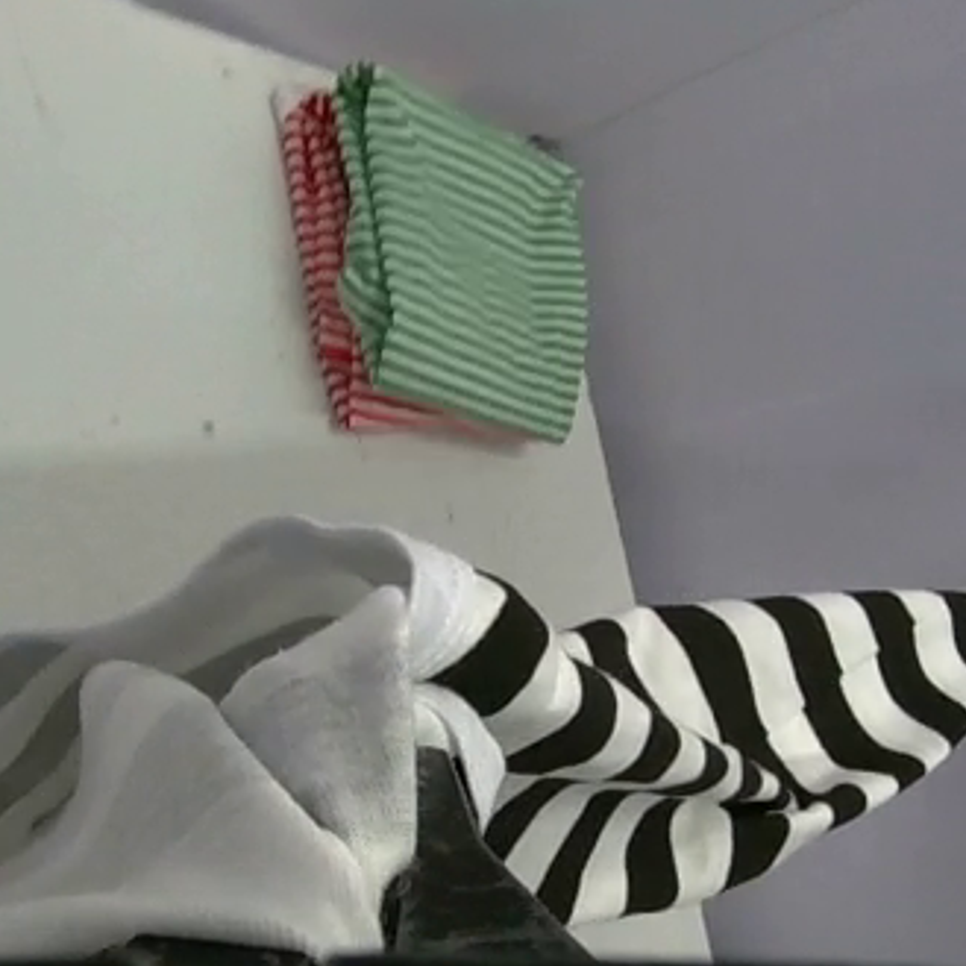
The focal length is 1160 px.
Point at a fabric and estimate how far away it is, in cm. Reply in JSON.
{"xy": [465, 256], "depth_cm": 66.2}
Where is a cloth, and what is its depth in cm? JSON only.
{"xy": [192, 764], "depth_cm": 12.2}
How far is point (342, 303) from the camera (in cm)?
62.4
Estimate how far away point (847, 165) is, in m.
0.786
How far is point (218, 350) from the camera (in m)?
0.587
